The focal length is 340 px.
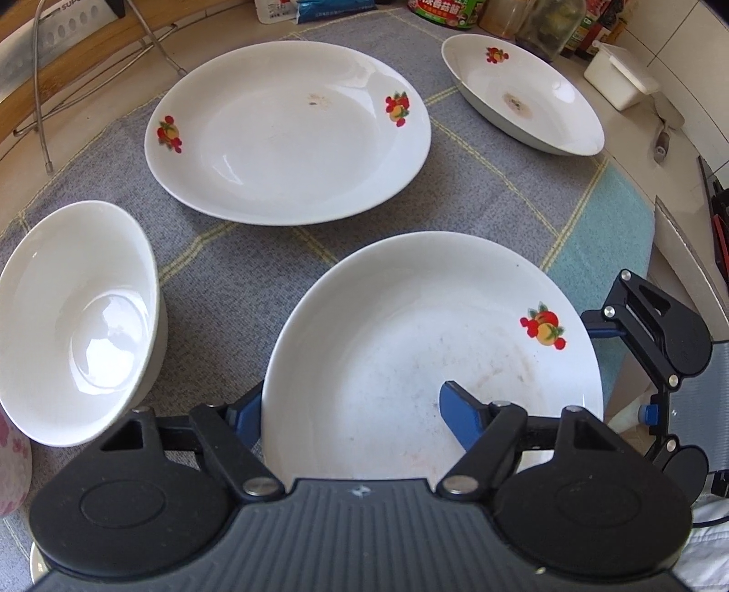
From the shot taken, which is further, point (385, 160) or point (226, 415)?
point (385, 160)

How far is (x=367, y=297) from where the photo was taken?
15.3 centimetres

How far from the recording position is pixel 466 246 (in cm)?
15.7

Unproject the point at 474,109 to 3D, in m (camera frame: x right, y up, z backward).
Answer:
(0.104, 0.180, -0.258)

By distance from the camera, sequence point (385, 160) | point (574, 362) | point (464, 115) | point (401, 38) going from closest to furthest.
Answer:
1. point (574, 362)
2. point (385, 160)
3. point (464, 115)
4. point (401, 38)

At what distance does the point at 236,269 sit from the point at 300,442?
0.098m

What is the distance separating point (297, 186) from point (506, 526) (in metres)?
0.199

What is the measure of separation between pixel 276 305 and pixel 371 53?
26.7cm

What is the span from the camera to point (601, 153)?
284 millimetres

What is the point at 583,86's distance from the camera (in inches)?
13.88

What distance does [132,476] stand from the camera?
0.177ft

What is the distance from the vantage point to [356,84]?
0.219 m

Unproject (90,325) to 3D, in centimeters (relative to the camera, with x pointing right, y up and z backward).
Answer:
(-15.2, -1.1, -14.7)

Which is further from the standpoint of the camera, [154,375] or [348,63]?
[348,63]

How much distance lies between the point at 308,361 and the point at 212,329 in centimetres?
6.2

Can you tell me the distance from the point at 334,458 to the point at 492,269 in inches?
4.65

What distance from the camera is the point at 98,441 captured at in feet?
0.214

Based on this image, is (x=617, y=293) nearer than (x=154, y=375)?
No

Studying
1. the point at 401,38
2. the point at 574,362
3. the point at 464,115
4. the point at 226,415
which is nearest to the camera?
the point at 226,415

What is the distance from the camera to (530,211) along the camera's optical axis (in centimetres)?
22.8

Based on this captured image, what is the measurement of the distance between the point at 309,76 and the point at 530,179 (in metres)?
0.197

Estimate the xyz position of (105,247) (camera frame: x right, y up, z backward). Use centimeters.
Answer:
(-12.9, 3.0, -13.5)

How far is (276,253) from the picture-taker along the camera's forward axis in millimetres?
184
